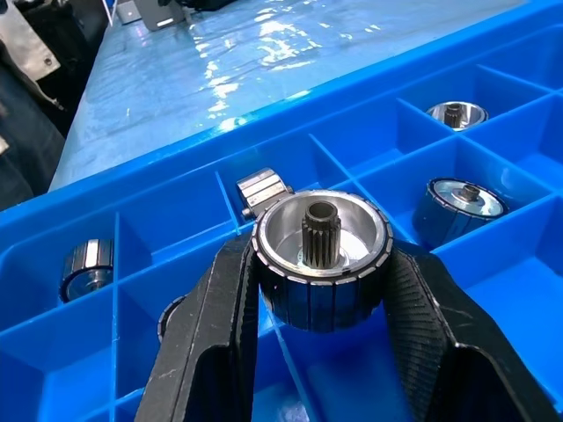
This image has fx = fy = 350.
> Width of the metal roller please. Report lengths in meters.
Roughly 0.032 m.
